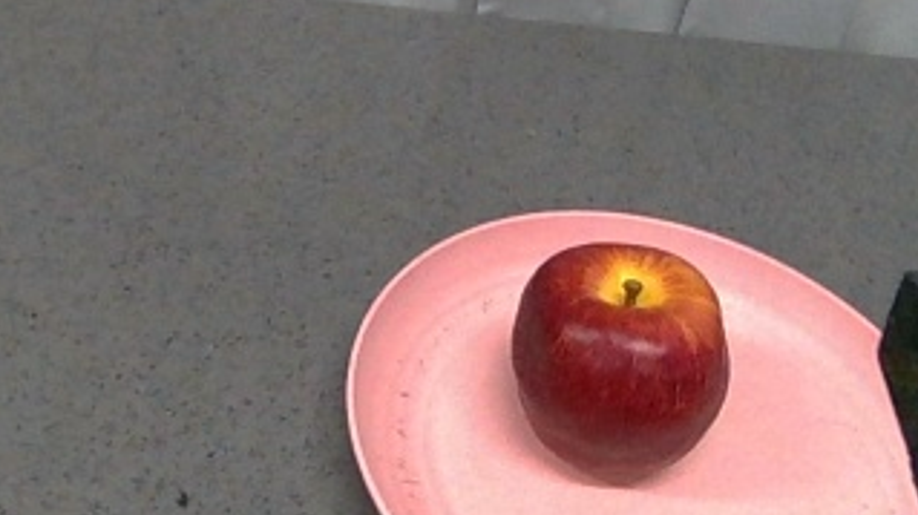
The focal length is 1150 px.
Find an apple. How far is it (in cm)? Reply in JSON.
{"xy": [620, 355], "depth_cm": 39.0}
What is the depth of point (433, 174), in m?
0.593
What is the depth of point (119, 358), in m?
0.474
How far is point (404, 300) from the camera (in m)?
0.473
